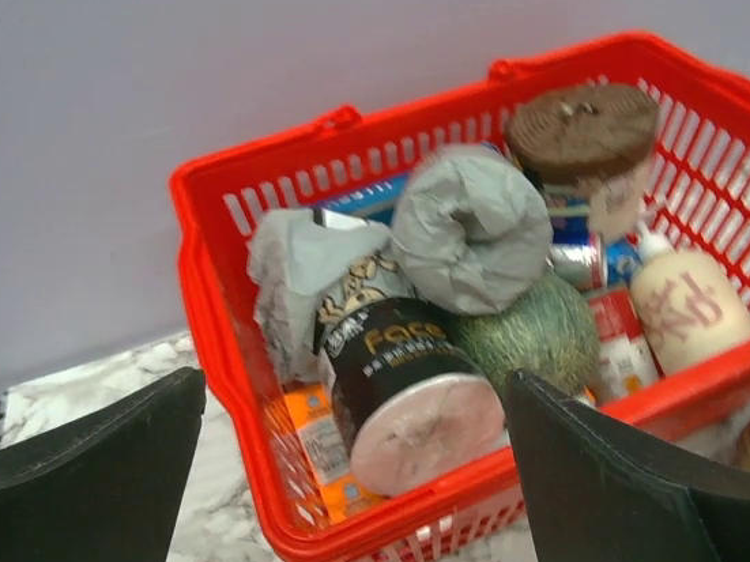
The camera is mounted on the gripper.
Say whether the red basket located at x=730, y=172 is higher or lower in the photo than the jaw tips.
higher
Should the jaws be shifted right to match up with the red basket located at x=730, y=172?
yep
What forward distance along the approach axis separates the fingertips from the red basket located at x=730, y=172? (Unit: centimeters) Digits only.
29.4
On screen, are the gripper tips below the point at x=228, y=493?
nope
